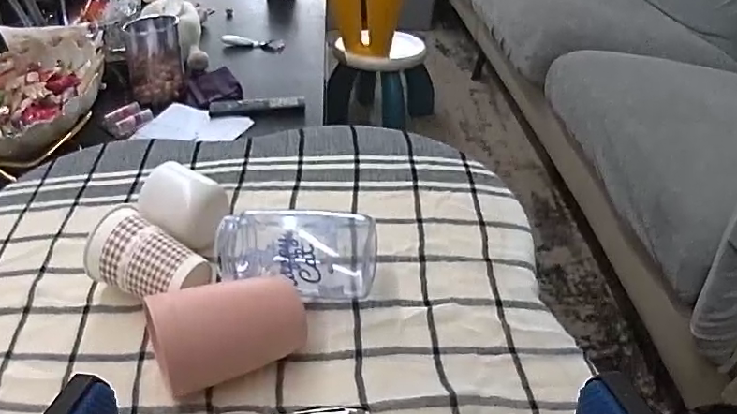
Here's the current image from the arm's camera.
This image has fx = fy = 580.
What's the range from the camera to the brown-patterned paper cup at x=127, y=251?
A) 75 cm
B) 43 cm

B) 43 cm

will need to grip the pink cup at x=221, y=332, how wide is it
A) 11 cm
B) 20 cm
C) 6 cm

C) 6 cm

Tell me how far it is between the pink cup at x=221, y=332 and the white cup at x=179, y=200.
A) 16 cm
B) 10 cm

A) 16 cm

